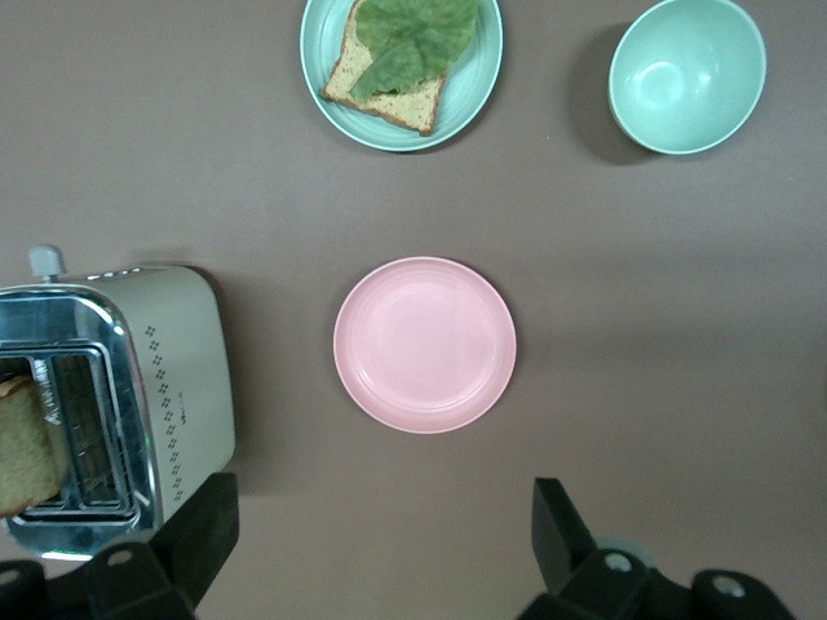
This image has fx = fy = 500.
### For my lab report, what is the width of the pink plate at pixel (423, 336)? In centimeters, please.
About 20.0 centimeters.

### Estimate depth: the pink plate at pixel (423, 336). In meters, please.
The camera is 0.563 meters from the pink plate at pixel (423, 336).

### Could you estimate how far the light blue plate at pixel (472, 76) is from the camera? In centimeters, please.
Roughly 49.9 centimeters from the viewpoint.

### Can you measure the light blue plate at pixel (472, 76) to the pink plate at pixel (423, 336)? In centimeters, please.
Looks like 27.5 centimeters.

